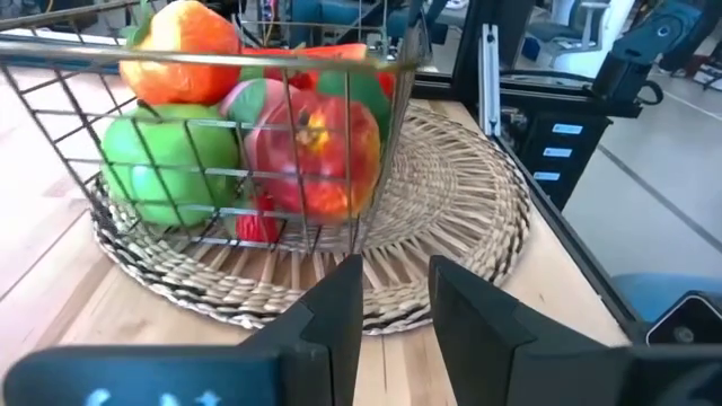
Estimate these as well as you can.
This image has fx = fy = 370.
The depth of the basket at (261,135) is 20.3 cm.
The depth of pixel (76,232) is 24.3 cm.
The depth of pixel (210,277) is 21.9 cm.
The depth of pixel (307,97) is 20.3 cm.
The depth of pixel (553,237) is 29.0 cm.
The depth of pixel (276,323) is 6.6 cm.
